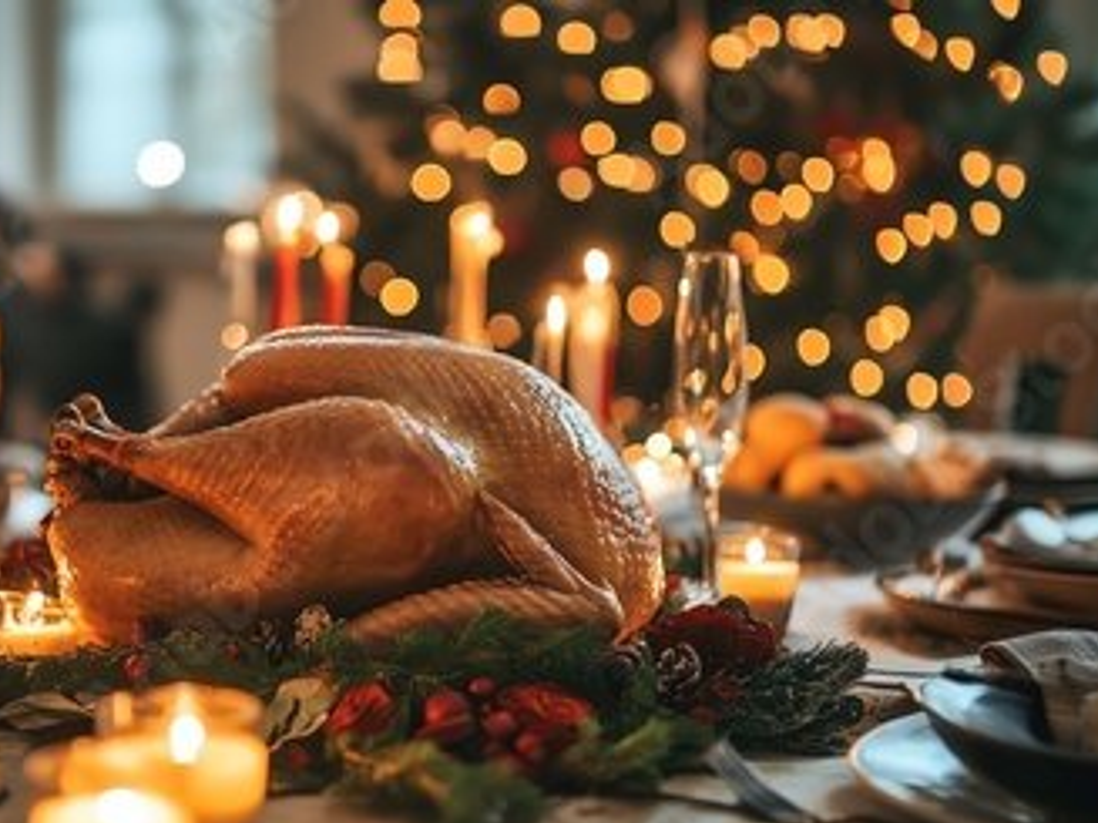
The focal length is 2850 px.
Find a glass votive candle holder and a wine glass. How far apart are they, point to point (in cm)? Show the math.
Glass votive candle holder: at (183, 760), depth ≈ 132.5 cm
Wine glass: at (710, 381), depth ≈ 184.3 cm
Gap in the image plane ≈ 36.9 cm
Depth gap = 184.3 - 132.5 = 51.8 cm
Distance = √(gap in the image plane² + depth gap²) = √(36.9² + 51.8²) = 63.6 cm
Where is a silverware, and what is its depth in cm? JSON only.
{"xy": [797, 814], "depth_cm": 141.1}
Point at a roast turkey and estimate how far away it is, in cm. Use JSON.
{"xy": [354, 498], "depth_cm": 159.0}
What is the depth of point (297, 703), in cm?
150.2
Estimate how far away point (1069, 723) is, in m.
1.420
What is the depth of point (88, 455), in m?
1.688
